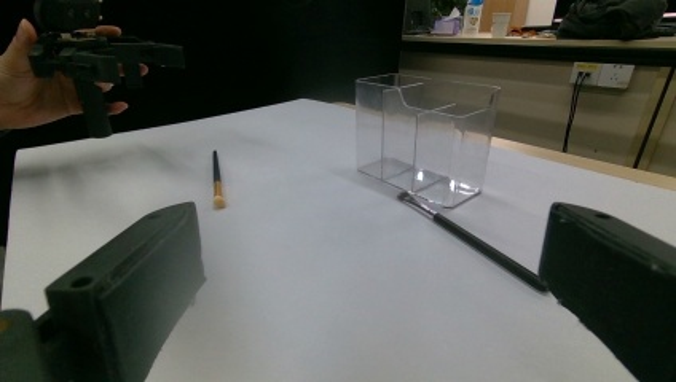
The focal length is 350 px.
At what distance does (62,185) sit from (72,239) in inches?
5.39

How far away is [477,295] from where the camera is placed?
21.1 centimetres

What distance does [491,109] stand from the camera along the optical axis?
28.9cm

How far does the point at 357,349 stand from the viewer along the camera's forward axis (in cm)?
18.0

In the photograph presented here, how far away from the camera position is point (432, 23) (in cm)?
195.3

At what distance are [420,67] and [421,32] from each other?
0.315 metres

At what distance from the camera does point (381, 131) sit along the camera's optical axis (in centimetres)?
34.1

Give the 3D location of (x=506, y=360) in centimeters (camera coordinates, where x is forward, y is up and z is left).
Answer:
(17.0, -8.5, -8.4)

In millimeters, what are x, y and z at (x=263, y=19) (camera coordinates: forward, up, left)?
(1006, 498, 215)

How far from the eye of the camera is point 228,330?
0.635ft

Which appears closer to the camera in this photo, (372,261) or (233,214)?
(372,261)

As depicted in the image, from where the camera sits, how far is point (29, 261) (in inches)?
10.13

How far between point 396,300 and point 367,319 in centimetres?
2.4

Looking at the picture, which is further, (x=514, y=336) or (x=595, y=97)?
(x=595, y=97)

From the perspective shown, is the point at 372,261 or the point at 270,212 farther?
the point at 270,212

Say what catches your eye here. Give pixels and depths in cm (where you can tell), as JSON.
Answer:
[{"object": "clear divided box", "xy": [426, 134]}, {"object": "thin black brush", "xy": [469, 237], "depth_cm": 25.9}]

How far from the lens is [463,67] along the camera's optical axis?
156.7 centimetres

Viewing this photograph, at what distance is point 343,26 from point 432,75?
0.653m
